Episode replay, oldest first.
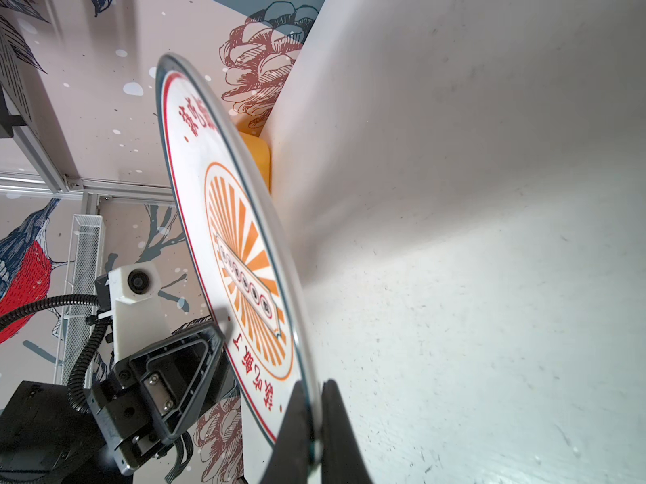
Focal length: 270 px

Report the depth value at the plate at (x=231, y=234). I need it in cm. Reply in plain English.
14.5 cm.
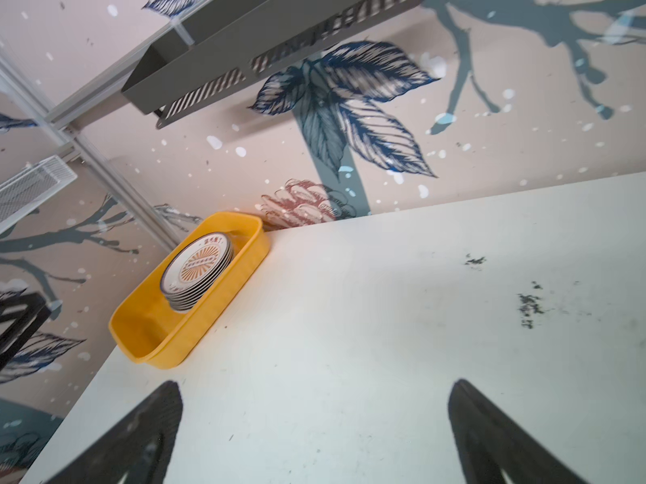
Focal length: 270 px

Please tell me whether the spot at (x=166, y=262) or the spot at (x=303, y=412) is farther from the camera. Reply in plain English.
It's the spot at (x=166, y=262).
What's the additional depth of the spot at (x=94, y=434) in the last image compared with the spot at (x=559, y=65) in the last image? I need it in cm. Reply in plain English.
Approximately 11.5 cm.
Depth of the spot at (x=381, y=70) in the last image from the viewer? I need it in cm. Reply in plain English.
Estimated at 42.6 cm.
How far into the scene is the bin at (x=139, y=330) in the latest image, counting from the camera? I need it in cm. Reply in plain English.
Depth: 60.0 cm.
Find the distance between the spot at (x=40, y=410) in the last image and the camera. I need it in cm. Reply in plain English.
Close to 56.2 cm.
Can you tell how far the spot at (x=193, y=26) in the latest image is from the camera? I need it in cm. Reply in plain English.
The spot at (x=193, y=26) in the latest image sits about 38.8 cm away.
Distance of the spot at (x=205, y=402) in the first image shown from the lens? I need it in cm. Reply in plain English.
About 21.6 cm from the camera.
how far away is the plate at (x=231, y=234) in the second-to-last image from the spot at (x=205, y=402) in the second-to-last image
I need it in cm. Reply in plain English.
Best guess: 14.9 cm.
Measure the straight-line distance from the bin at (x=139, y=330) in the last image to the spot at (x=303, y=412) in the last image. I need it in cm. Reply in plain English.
Looks like 44.8 cm.
